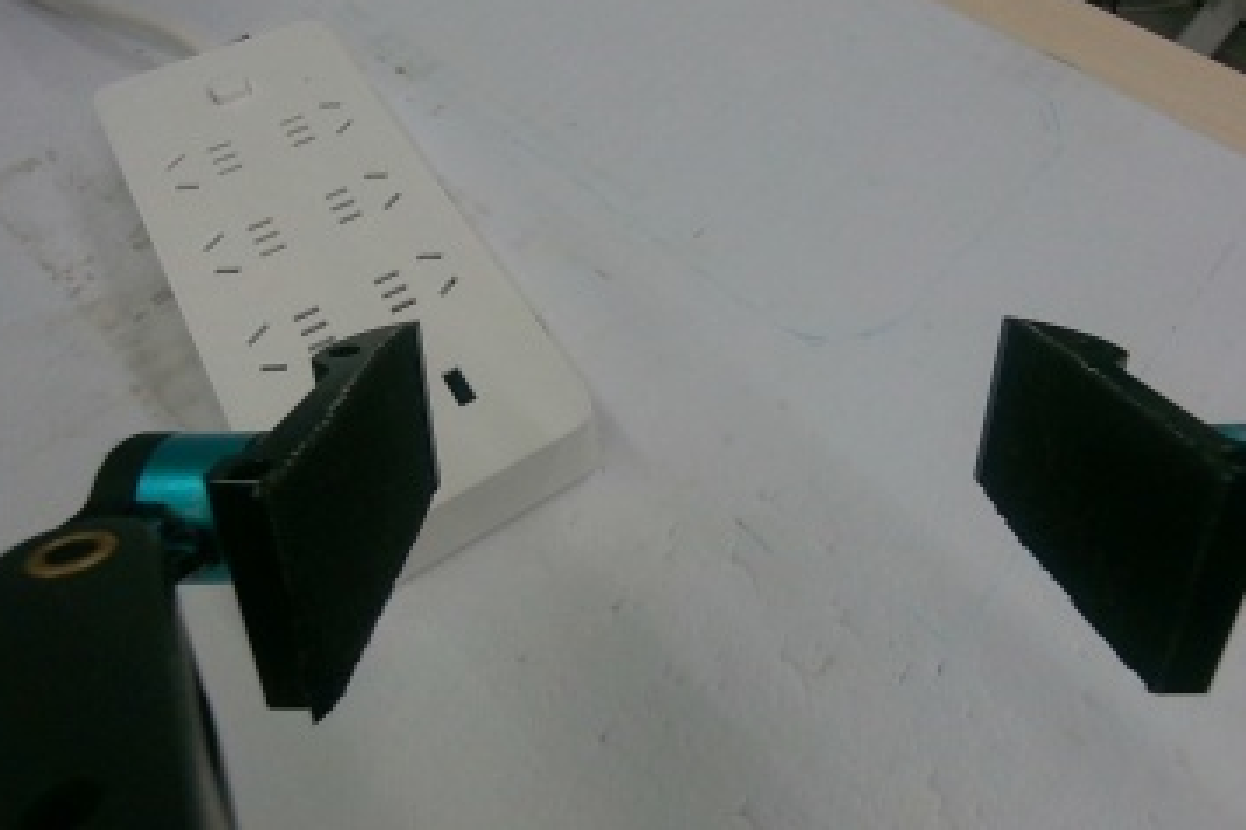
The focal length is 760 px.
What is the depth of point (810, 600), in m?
0.207
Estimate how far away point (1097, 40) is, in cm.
33.6
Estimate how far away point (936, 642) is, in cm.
20.1
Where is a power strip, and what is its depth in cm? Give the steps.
Location: (320, 246)
Edges: (210, 377), (452, 204)
Span in pixels = sqrt((452 - 210)**2 + (377 - 204)**2) = 297 px
True span ~ 8.6 cm
Distance from the camera = focal length * true span / span in pixels = 760 * 8.6 / 297 = 22.0 cm
